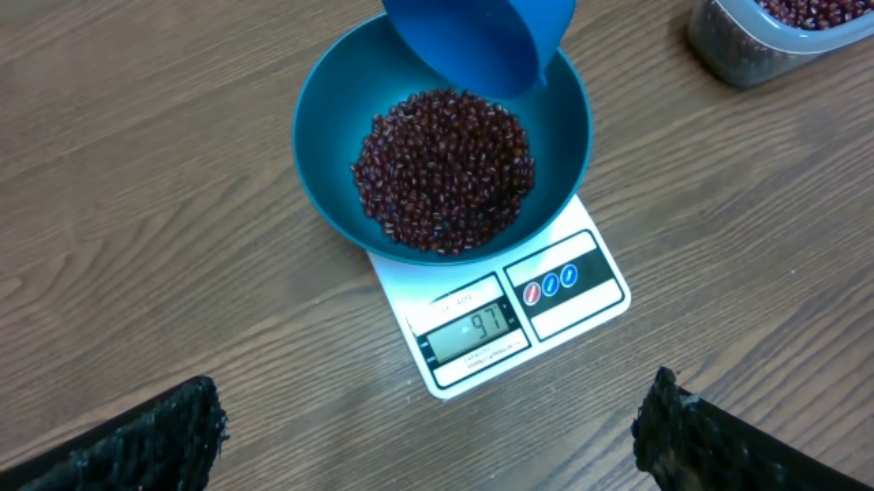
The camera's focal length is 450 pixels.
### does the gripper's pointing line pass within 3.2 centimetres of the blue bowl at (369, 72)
No.

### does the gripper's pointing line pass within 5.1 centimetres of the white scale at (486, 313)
No.

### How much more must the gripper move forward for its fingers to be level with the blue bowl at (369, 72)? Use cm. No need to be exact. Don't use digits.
Twenty-four centimetres.

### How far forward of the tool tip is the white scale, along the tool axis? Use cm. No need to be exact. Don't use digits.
Eighteen centimetres.

